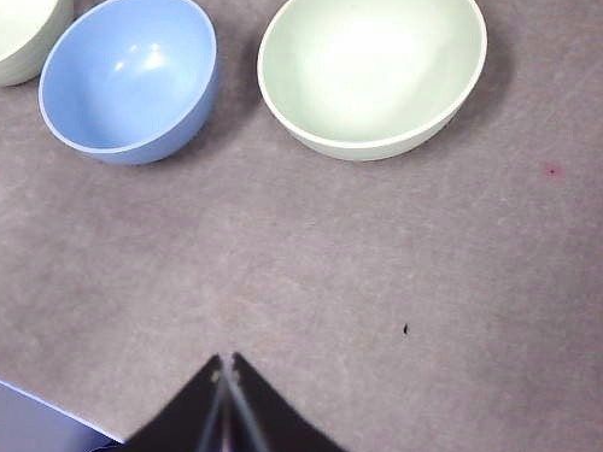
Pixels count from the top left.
Prompt: How far to the left or right of where the gripper is pointing is the blue bowl @ x=128, y=84 in centimeters? Roughly is fine.
Response: 8 centimeters to the left

Prompt: In the direction the gripper is pointing, how far off is the blue bowl @ x=128, y=84 in centimeters? Roughly is fine.
Response: 35 centimeters

Prompt: Is the blue bowl @ x=128, y=84 higher or lower than the gripper's aim point in the wrist camera, and by what distance in centimeters? Roughly is fine.
Response: 5 centimeters up

